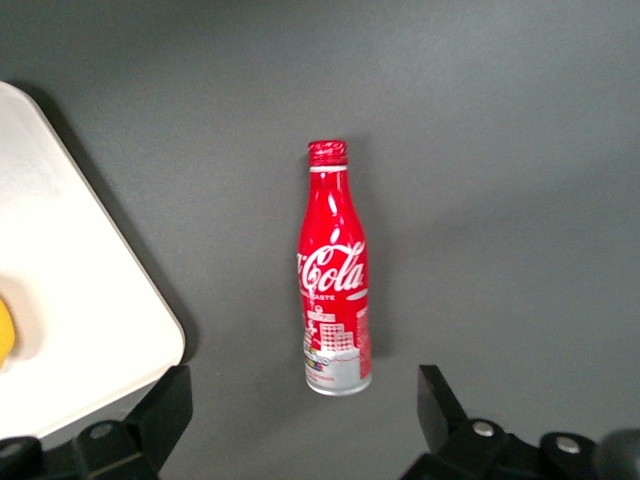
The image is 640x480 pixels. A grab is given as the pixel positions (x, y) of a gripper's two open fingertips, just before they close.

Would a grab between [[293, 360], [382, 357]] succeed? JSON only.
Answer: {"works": false, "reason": "off_balance"}

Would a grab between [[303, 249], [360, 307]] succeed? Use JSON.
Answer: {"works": false, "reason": "too_narrow"}

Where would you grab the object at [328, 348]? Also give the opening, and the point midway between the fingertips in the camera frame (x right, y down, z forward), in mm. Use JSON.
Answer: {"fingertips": [[286, 269], [379, 264]], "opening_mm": 72, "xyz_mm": [6, 20, 296]}

